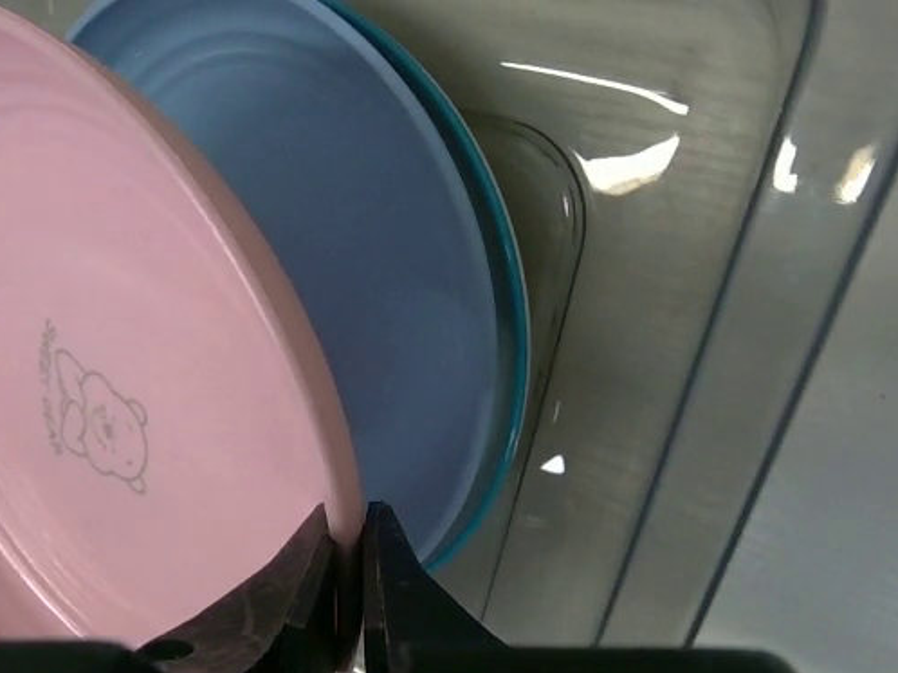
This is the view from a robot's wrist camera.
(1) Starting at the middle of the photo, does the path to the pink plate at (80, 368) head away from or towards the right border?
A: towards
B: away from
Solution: B: away from
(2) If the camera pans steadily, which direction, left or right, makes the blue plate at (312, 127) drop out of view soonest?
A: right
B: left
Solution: A: right
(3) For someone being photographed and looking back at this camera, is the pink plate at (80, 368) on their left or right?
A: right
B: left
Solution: A: right
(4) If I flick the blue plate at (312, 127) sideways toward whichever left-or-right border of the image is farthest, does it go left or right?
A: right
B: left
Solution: A: right
